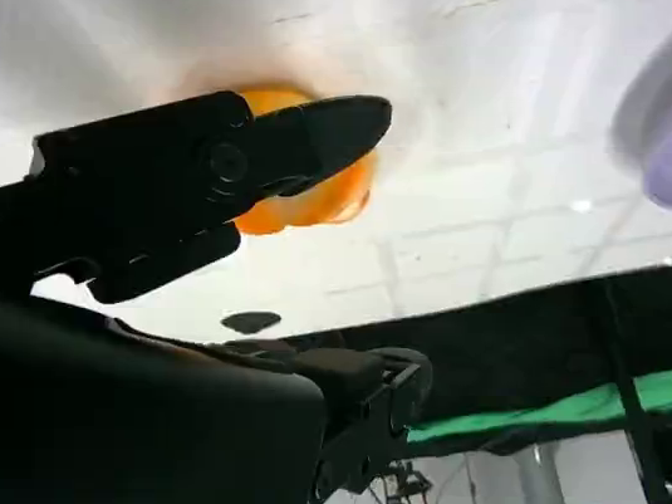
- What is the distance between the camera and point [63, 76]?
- 7.3 in
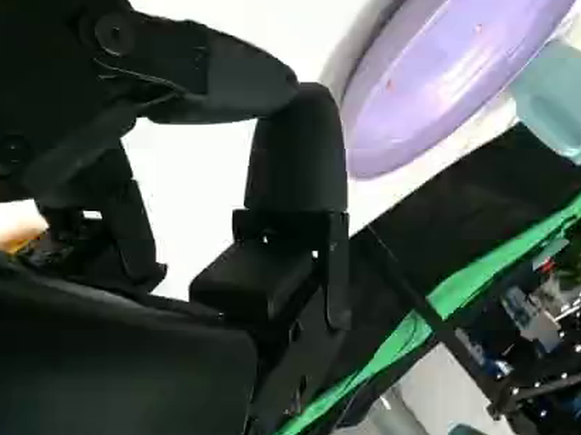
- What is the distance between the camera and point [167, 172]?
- 10.4 in
